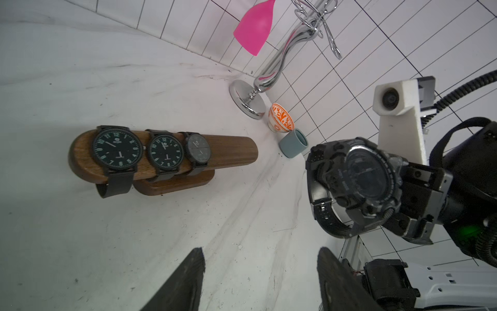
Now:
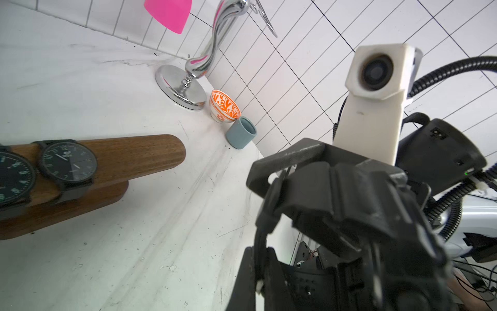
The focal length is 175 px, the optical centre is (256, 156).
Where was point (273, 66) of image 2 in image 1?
[329, 84]
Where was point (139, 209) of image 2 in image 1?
[218, 194]
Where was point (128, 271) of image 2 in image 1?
[212, 239]
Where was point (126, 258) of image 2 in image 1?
[211, 228]
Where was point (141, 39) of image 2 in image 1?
[219, 58]
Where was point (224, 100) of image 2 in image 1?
[280, 112]
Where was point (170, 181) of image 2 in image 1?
[238, 176]
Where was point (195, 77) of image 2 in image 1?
[260, 91]
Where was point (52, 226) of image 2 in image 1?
[172, 192]
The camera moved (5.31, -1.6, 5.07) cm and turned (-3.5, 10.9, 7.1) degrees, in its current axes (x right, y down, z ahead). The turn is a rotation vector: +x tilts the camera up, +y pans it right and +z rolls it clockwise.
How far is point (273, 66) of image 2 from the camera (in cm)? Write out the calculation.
Same point in image 1: (329, 84)
Lens distortion: small, but non-square pixels can throw off triangulation
Depth by eye ≈ 66.5 cm
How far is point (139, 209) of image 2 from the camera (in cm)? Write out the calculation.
Same point in image 1: (218, 194)
Lens distortion: small
With the camera's turn undone = (218, 194) rotated by (3.5, -10.9, -7.1) degrees = (187, 192)
Shift in x = 187 - 139 = 48 px
Pixels from centre = 187 - 256 = -69 px
Depth = (focal length * move right - pixels from centre * move ahead) / shift = (175 * 5.31 - (-69) * 5.07) / 48 = (929.25 - (-349.83)) / 48 = 1279.08 / 48 = 26.6 cm
